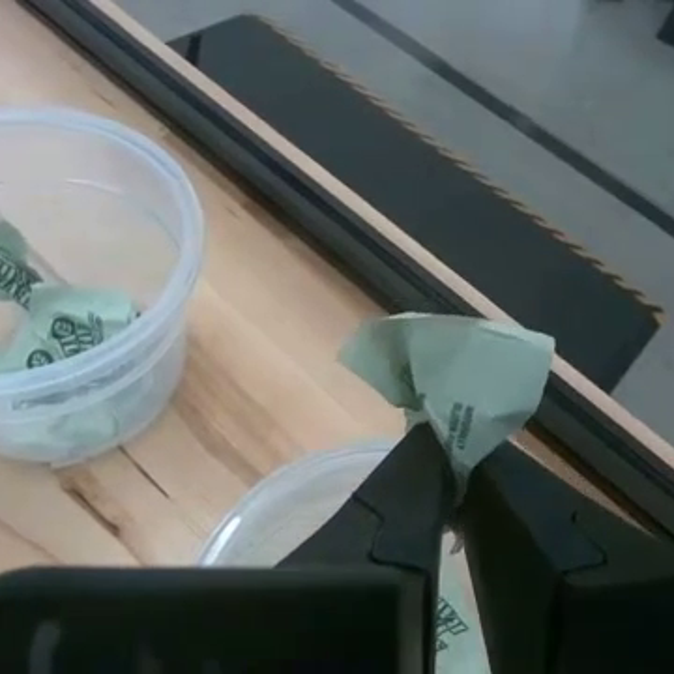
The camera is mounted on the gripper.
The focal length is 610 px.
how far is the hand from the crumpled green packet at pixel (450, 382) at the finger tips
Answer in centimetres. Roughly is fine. roughly 2 cm
